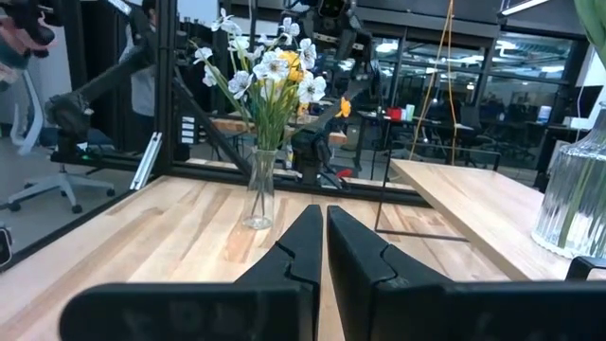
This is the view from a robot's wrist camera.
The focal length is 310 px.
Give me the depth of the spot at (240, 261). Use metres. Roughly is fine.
about 0.45m
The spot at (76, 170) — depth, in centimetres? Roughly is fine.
about 267cm
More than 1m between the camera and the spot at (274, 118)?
no
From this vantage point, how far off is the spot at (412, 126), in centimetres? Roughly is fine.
about 398cm
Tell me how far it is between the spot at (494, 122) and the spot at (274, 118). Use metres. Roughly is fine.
about 5.05m
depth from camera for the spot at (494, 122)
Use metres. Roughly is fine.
about 4.56m
